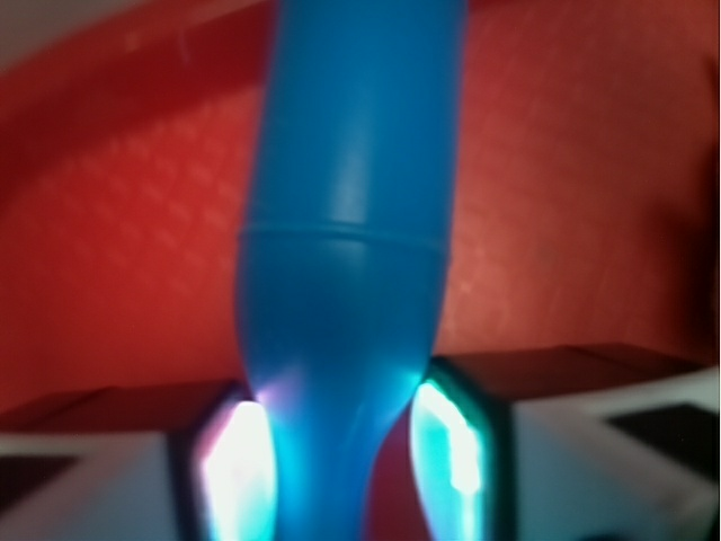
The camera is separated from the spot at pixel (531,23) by 9 cm.
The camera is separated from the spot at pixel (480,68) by 9 cm.
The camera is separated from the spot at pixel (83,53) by 8 cm.
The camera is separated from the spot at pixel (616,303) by 8 cm.
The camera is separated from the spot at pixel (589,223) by 8 cm.
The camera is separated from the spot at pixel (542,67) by 9 cm.
